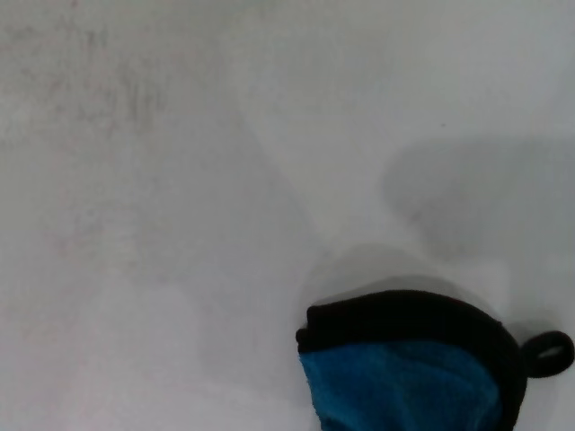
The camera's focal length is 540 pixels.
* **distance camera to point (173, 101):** 23.5 cm
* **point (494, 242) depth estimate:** 23.6 cm
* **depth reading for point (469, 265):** 23.5 cm
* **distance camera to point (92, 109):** 23.5 cm
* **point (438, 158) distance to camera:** 23.5 cm
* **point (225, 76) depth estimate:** 23.5 cm
